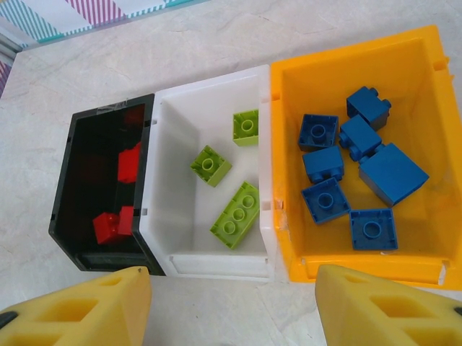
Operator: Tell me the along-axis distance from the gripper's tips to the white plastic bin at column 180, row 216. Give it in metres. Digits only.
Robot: 0.175
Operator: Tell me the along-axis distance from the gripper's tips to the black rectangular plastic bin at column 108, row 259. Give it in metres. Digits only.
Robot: 0.161
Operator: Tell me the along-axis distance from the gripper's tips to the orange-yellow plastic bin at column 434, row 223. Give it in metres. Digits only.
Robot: 0.107
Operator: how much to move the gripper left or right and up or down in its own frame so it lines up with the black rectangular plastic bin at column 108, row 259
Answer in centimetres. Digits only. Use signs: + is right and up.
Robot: (-12.9, -14.3)
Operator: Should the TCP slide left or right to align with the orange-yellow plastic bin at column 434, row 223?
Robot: right
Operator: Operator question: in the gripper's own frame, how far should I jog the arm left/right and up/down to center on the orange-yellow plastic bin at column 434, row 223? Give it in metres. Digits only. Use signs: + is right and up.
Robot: (0.155, -0.055)
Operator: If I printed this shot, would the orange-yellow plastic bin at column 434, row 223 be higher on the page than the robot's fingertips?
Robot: yes
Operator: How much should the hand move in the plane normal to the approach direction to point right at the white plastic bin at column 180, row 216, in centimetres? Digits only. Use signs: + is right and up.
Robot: (-5.1, -9.6)
